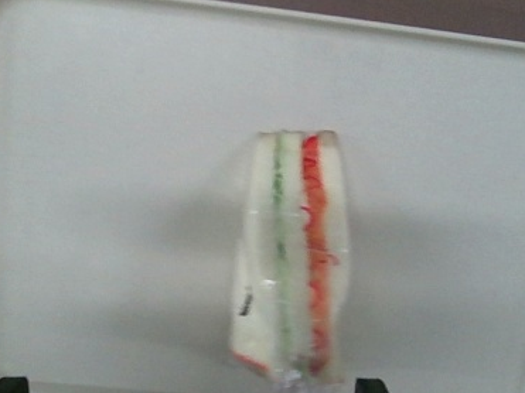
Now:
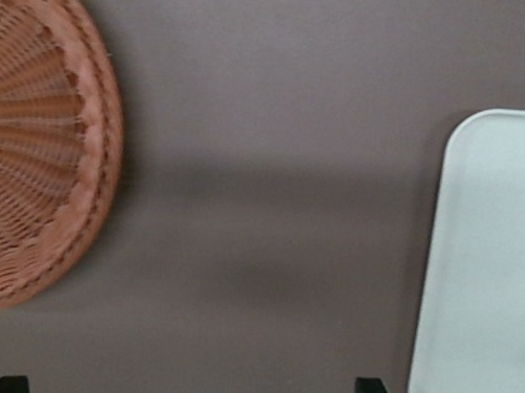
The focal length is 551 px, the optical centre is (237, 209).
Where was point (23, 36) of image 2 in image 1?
out of view
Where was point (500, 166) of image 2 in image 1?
[56, 61]
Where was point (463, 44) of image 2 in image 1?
out of view
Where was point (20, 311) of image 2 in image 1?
out of view
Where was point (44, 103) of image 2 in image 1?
out of view
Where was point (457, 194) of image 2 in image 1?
[5, 98]
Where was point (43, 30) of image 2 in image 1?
out of view
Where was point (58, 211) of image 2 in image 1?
out of view
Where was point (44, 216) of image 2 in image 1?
out of view
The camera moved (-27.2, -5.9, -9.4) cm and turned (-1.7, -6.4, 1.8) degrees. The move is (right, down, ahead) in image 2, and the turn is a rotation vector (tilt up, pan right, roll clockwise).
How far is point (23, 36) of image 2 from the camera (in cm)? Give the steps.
Same point in image 1: out of view, so can't triangulate
Estimated depth ~ 40.4 cm
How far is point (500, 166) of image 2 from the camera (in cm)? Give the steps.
Same point in image 1: (56, 61)
Lens distortion: small
Without the rotation = (56, 61) rotated by (1.7, 6.4, -1.8) degrees = (116, 53)
Disparity in x = 116 - 500 = -384 px
Pixels from centre = 116 - 237 = -121 px
Depth = (focal length * move right - pixels from centre * move ahead) / disparity = (551 * (-27.2) - (-121) * (-9.4)) / (-384) = (-14987.2 - 1137.4) / (-384) = -16124.6 / (-384) = 42.0 cm
